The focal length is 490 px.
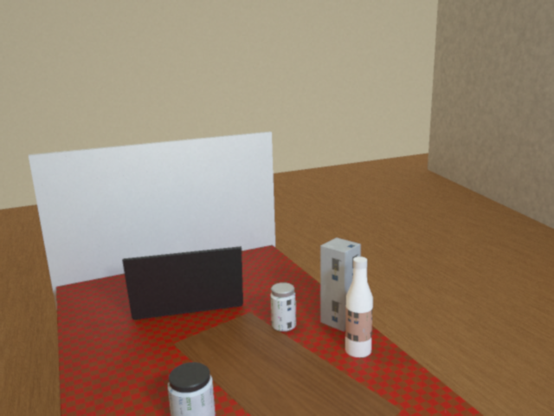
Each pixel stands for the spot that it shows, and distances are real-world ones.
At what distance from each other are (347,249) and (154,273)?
499 millimetres

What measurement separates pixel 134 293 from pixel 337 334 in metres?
0.53

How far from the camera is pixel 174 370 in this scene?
36.56 inches

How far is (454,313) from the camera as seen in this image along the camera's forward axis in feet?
8.78

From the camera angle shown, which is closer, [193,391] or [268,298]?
[193,391]

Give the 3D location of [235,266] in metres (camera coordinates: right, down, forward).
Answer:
(-0.110, 0.156, 1.308)

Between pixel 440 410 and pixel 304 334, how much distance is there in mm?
380

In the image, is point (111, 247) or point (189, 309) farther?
point (111, 247)

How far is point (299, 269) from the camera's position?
1604 mm

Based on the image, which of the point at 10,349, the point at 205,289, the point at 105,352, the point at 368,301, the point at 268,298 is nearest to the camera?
the point at 368,301

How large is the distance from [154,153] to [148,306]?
1.642 feet

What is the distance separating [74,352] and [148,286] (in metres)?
0.23

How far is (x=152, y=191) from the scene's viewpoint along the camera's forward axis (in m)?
1.58

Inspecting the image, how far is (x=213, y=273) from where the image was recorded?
1.30 meters

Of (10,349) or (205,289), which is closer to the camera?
(205,289)

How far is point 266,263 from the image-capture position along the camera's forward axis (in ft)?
5.42

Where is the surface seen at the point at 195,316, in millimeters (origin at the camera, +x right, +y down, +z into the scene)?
(-222, 295, 1328)

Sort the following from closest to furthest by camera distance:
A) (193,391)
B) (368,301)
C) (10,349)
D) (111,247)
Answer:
(193,391) < (368,301) < (111,247) < (10,349)

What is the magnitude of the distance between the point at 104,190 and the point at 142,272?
1.285ft

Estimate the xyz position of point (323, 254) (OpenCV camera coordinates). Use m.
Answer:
(0.115, 0.115, 1.218)

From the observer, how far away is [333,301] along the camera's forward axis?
1.23 meters

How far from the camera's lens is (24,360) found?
2.37 m

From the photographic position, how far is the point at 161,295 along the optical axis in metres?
1.30
